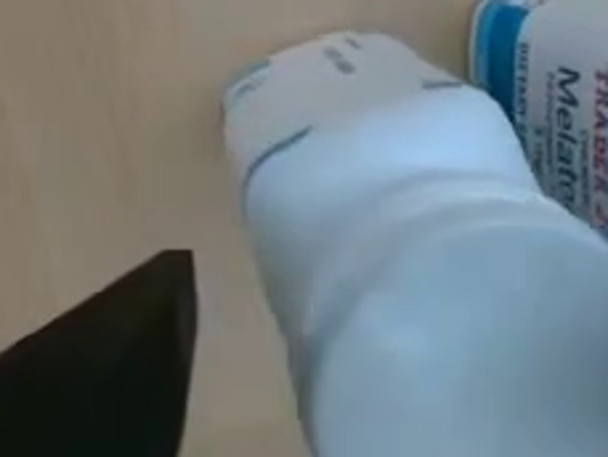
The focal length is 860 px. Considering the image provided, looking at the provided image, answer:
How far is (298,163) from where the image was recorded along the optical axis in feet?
0.332

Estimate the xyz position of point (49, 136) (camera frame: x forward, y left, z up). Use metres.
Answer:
(0.154, 0.046, 0.017)

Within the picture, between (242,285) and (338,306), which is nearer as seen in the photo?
(338,306)

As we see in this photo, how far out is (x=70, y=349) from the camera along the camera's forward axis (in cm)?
7.8

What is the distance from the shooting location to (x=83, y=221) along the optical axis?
0.526ft

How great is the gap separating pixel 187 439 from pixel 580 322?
0.371 feet

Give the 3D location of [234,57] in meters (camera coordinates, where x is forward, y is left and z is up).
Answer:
(0.156, 0.013, 0.032)

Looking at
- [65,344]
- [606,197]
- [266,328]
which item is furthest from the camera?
[266,328]

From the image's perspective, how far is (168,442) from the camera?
0.100m

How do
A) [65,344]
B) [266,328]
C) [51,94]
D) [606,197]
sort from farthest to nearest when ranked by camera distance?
[266,328] → [51,94] → [606,197] → [65,344]

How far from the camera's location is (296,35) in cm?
15.8

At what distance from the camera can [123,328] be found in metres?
0.083

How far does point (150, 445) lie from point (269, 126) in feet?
0.151

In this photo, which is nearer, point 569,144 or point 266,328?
point 569,144

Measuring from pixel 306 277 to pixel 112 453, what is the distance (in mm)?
25

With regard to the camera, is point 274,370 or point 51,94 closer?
point 51,94

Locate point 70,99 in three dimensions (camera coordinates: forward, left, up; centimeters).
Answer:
(15.3, 4.2, 2.3)

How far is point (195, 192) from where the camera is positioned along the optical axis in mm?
163

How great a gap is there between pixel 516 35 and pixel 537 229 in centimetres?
7.5

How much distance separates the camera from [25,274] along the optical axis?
6.36 inches

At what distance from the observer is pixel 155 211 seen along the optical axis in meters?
0.163

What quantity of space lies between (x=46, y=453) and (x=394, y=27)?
0.115m

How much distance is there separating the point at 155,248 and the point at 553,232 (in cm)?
9.9
